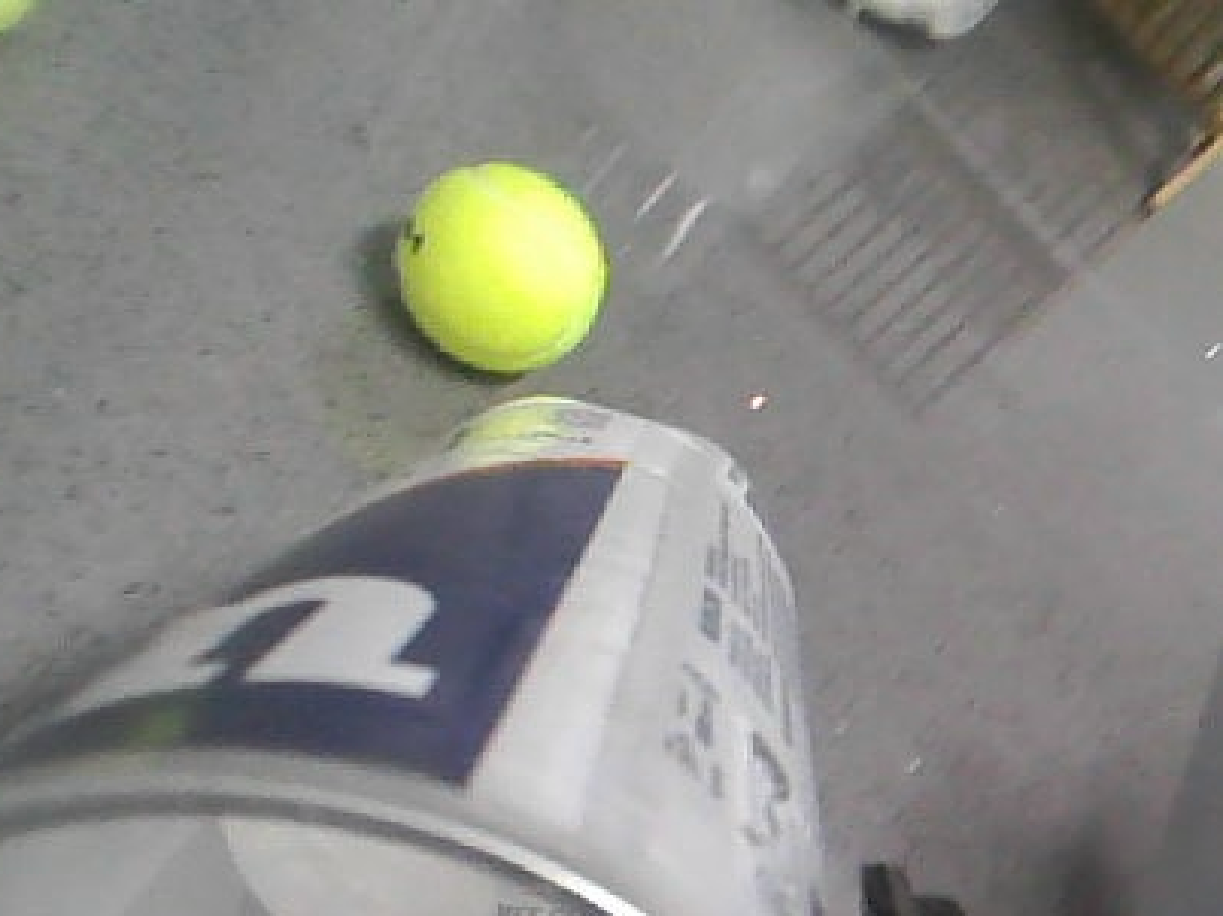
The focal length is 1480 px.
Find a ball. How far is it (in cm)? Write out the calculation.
Position in the image: (502, 259)
Endpoints: (426, 193), (576, 344)
Size in the image = √((576 - 426)² + (344 - 193)²) = 213 px
Actual size ≈ 6.3 cm
Distance from the camera = focal length × actual size / size in the image = 1480 × 6.3 / 213 = 43.8 cm
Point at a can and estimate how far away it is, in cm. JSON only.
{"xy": [556, 711], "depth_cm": 10.4}
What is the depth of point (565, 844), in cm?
9.0
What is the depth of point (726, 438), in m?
0.559
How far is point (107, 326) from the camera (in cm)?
39.9
